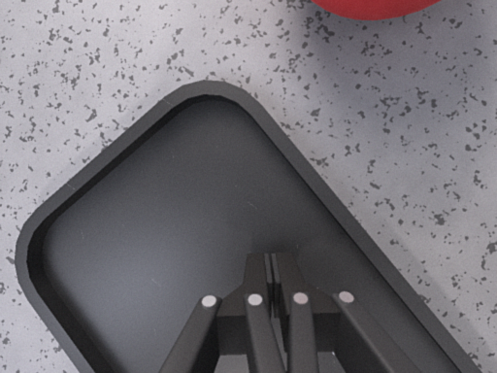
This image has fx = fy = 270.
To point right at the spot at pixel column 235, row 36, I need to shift 1.4 centimeters left and 9.4 centimeters up.
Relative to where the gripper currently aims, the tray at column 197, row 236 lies 3.4 centimeters left and 0.6 centimeters up.
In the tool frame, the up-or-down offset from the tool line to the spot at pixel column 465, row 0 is 10.8 centimeters up.
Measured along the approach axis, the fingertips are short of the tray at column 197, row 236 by 1.8 centimeters.
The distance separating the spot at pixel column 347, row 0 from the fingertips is 10.7 centimeters.
